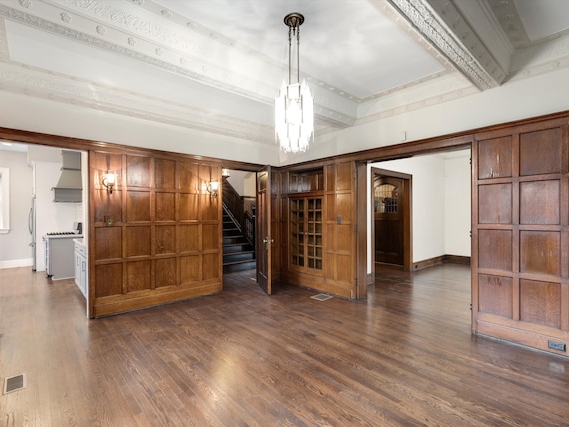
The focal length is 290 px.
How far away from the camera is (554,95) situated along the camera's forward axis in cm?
318

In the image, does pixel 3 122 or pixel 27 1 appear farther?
pixel 3 122

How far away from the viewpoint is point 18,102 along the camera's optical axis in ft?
11.8

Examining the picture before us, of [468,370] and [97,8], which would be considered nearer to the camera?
[97,8]

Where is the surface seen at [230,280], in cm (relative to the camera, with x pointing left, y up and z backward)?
(119, -147, -644)

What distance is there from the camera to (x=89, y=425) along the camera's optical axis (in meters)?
2.03

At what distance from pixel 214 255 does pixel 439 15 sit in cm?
465

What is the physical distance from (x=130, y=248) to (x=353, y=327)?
3473 millimetres

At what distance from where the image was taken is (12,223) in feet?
26.4

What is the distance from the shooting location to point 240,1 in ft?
8.02

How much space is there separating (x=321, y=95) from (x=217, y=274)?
358 centimetres

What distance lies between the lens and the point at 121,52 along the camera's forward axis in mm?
2712

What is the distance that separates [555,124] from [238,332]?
4170mm

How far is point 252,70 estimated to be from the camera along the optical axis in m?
3.43

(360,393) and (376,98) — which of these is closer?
(360,393)

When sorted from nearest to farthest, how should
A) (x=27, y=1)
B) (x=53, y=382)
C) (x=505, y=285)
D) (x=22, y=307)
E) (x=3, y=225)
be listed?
1. (x=27, y=1)
2. (x=53, y=382)
3. (x=505, y=285)
4. (x=22, y=307)
5. (x=3, y=225)

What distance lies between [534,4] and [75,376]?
5.29m

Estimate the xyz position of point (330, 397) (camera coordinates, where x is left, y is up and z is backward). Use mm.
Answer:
(-366, -1474, -2368)

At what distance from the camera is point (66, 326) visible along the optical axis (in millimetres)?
3816

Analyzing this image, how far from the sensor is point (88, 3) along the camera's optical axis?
7.42 feet

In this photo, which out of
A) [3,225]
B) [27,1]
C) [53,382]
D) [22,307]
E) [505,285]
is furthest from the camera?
[3,225]

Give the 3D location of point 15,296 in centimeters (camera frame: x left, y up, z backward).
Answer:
(478, -147, -513)

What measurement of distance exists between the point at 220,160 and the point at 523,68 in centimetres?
445
